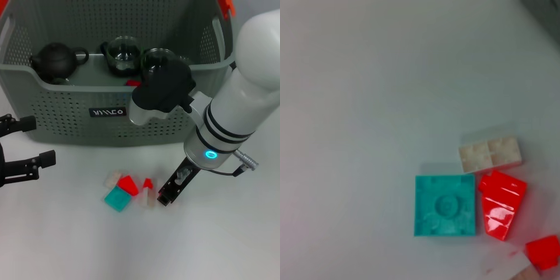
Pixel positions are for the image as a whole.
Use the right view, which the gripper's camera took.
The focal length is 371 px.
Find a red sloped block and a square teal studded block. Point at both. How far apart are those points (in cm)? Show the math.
Red sloped block: at (500, 203), depth ≈ 18.8 cm
Square teal studded block: at (444, 204), depth ≈ 19.3 cm
Offset across the image ≈ 2.9 cm
Depth offset = 19.3 - 18.8 = 0.5 cm
Distance = √(offset across the image² + depth offset²) = √(2.9² + 0.5²) = 2.9 cm
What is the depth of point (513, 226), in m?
0.195
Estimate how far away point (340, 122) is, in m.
0.219
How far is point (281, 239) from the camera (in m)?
0.206
